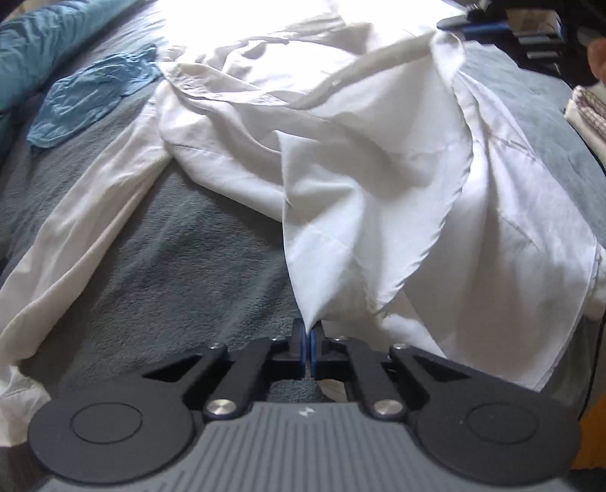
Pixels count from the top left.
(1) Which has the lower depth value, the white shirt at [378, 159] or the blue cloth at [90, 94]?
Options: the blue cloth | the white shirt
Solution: the white shirt
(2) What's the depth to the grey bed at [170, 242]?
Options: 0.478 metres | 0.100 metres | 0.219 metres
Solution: 0.219 metres
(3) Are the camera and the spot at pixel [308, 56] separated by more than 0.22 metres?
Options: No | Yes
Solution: Yes
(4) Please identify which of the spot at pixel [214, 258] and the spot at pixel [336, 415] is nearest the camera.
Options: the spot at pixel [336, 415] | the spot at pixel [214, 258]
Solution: the spot at pixel [336, 415]
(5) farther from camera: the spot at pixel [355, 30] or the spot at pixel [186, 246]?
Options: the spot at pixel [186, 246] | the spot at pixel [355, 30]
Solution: the spot at pixel [355, 30]
